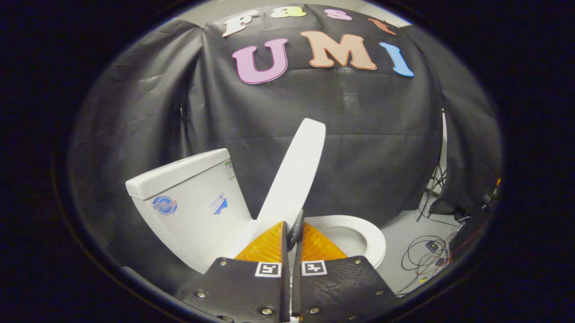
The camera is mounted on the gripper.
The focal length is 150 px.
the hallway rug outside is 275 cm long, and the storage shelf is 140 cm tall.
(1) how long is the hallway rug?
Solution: the hallway rug is 275 cm long.
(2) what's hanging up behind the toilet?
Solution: a black cloth with colorful letters on it is hanging behind it.
(3) Depth reading at the floor located at (404, 233), in centimeters? Number only.
Solution: 58.4
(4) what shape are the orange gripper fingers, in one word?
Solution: triangular
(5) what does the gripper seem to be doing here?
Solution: it seems to be raising or lowering the toilet's lid or seat.
